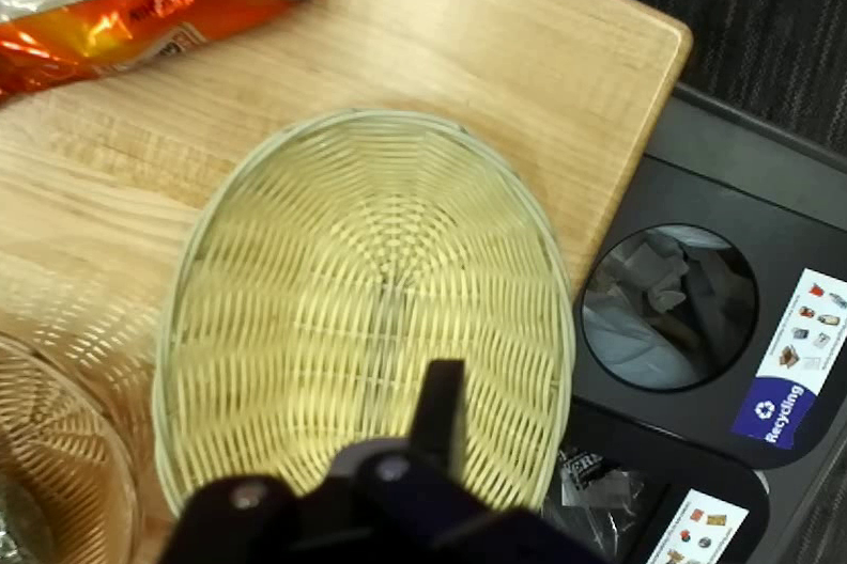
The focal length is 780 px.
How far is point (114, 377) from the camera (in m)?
0.373
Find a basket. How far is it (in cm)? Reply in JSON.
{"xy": [372, 265], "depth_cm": 35.2}
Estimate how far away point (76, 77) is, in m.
0.324
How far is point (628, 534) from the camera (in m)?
0.943
